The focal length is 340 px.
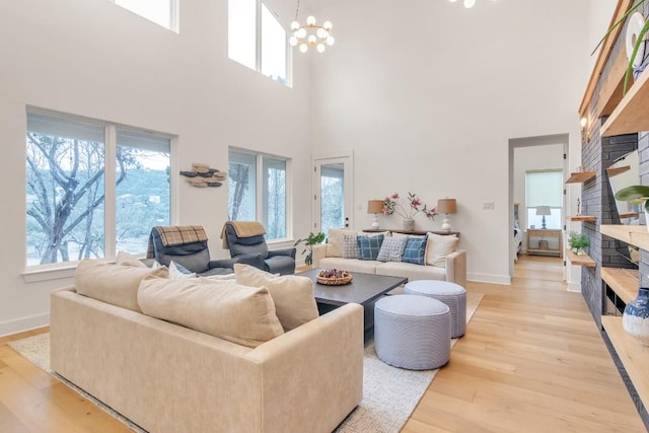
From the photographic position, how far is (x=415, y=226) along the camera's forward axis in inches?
232

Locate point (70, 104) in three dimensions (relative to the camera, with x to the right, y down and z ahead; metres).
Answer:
(-2.64, -1.16, 3.51)

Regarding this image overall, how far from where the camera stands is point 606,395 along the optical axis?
6.77ft

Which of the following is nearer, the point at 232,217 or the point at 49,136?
the point at 49,136

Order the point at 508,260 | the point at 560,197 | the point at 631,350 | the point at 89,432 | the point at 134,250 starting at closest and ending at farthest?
the point at 631,350
the point at 89,432
the point at 134,250
the point at 508,260
the point at 560,197

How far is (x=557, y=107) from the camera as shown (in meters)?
4.79

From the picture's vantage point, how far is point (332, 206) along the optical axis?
689 centimetres

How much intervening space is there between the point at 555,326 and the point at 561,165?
250 inches

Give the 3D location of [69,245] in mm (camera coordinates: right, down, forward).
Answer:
(-2758, 318, 3648)

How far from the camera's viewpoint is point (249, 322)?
1.38 m

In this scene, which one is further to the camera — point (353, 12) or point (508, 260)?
point (353, 12)

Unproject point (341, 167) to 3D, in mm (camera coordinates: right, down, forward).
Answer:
(333, -969, 6715)

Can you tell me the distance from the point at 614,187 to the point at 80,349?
416cm

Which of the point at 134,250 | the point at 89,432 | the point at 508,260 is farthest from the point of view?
the point at 508,260

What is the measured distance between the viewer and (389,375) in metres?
2.31

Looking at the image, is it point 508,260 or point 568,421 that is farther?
point 508,260

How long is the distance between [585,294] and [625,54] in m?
2.96

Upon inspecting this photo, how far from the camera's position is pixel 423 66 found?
18.9 ft

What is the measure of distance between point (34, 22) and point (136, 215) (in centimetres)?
215

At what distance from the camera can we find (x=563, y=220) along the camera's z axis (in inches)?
300

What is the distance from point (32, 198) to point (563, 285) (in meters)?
6.72

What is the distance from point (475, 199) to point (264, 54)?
175 inches

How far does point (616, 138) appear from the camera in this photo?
3.08m
